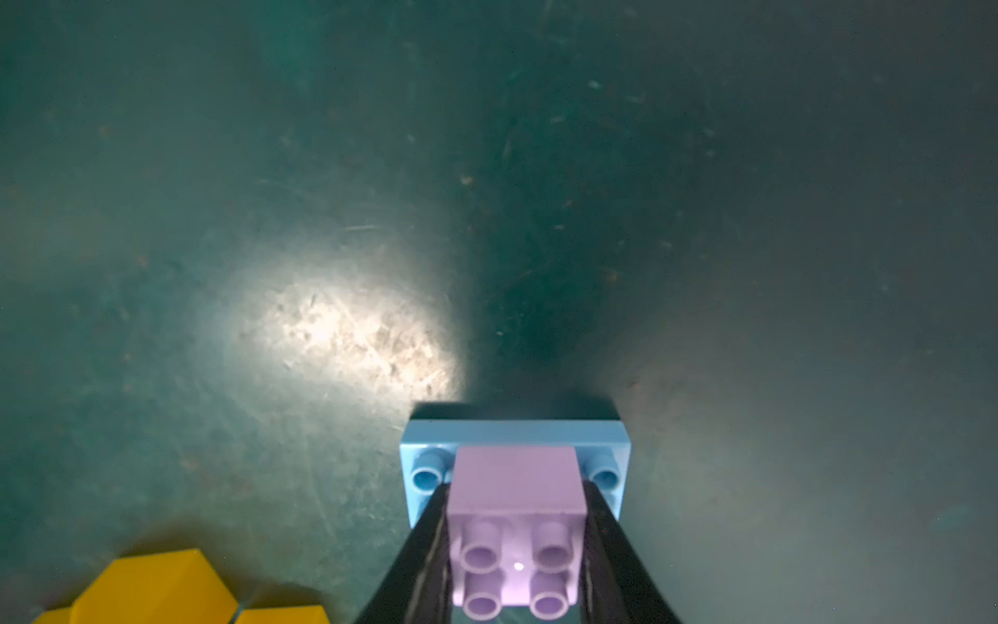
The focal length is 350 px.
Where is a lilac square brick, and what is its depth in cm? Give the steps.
Location: (517, 499)
Edges: (449, 533), (582, 533)
Size in pixels = 582 - 449 = 133 px
Real size ~ 3.0 cm
Distance from the camera = focal length * real size / size in pixels = 350 * 3.0 / 133 = 7.9 cm
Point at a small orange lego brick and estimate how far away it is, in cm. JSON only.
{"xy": [168, 588], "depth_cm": 11.2}
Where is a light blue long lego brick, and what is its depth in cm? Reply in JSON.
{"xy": [431, 438], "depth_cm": 9.5}
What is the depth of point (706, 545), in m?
0.12
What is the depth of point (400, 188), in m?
0.08
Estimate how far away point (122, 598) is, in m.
0.11
